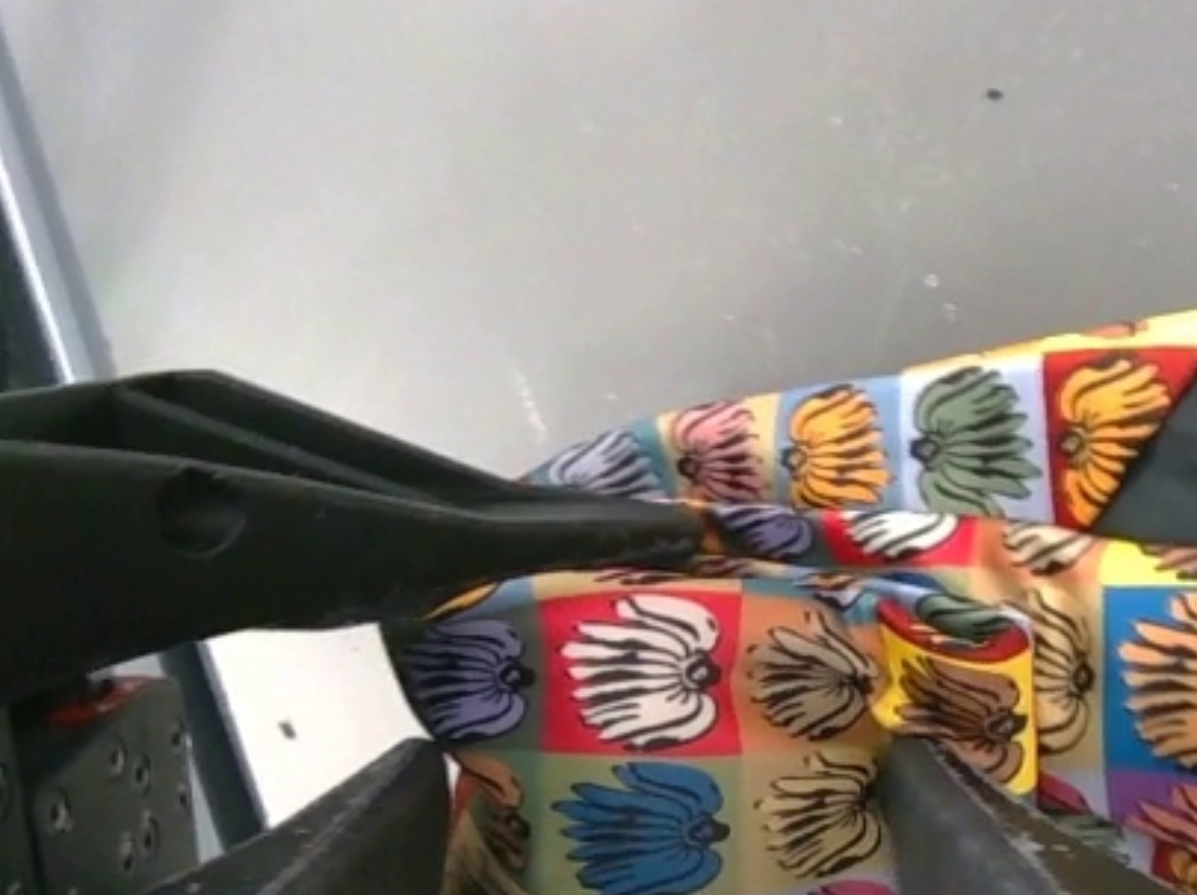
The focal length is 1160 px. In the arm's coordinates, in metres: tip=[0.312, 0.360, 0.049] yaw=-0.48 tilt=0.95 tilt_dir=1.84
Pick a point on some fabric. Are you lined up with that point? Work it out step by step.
Fabric: at (1183, 583)
Spot straight below the gripper: (848, 697)
Gap right in the image ≈ 0.051 m
Gap up in the image ≈ 0.028 m
Image right, in the arm's axes = (cos(yaw), sin(yaw)) = (cos(-0.48), sin(-0.48)) = (0.887, -0.462)
Image up, in the arm's axes = (-sin(yaw), cos(yaw)) = (0.462, 0.887)
Move = gap right × image right + gap up × image up = 0.051 × (0.887, -0.462) + 0.028 × (0.462, 0.887) = (0.058, 0.001) m
Goal = tip + move = (0.312, 0.360) + (0.058, 0.001) = (0.370, 0.361) m
Length of the move = √(0.058² + 0.001²) = 0.058 m
Lined up (within 0.02 m)? 0.058 ≥ 0.02, so no
